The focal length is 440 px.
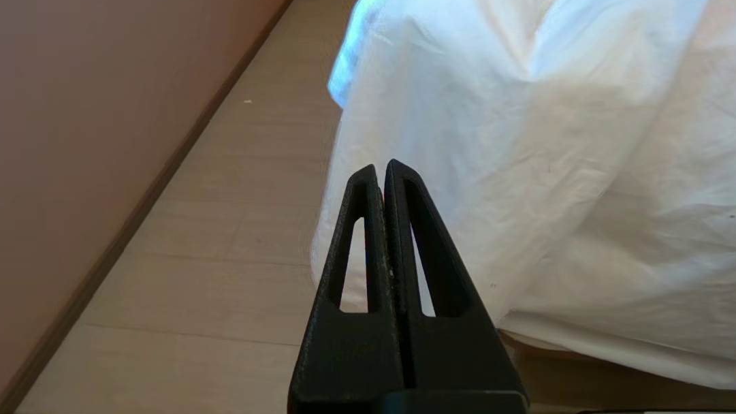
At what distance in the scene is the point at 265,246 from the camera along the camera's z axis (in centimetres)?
104.1

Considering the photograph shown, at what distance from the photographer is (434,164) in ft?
1.134

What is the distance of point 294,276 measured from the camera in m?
0.976

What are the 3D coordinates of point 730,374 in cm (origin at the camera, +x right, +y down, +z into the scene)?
(35.7, 16.4, 45.1)

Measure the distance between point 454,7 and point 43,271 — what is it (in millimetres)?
891

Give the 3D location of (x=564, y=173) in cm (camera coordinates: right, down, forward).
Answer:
(13.5, -2.3, 30.8)

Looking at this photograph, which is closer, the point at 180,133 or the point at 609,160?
the point at 609,160

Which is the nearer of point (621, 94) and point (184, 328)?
point (621, 94)

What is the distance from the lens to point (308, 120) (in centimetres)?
141.9

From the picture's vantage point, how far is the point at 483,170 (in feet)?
1.022

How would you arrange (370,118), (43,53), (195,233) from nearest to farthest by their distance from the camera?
1. (370,118)
2. (43,53)
3. (195,233)

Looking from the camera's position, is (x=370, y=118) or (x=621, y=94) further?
(x=370, y=118)

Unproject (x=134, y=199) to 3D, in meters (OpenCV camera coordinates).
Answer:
(-0.589, -0.019, 1.083)

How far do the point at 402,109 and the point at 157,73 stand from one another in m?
1.031

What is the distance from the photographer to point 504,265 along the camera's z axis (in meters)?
0.332

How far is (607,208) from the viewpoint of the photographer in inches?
13.71

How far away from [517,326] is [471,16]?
324 millimetres

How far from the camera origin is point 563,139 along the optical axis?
0.299 meters

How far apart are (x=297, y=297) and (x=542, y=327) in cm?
57.5

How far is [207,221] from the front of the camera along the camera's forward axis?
3.610 feet

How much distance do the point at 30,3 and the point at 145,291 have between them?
1.975ft

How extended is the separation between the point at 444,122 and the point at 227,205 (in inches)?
36.18

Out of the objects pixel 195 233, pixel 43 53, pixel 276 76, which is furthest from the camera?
pixel 276 76
